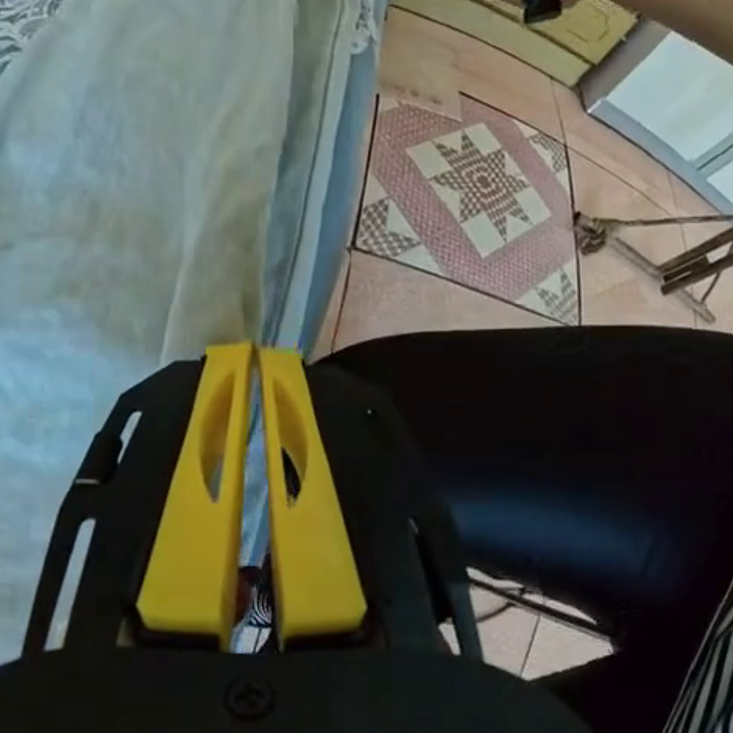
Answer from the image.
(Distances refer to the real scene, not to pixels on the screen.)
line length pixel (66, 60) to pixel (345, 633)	44.4 centimetres
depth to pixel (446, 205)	118.6 centimetres
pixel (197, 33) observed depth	31.2 centimetres
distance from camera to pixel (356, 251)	104.1 centimetres
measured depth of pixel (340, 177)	34.2 centimetres
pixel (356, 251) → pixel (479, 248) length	37.2 centimetres
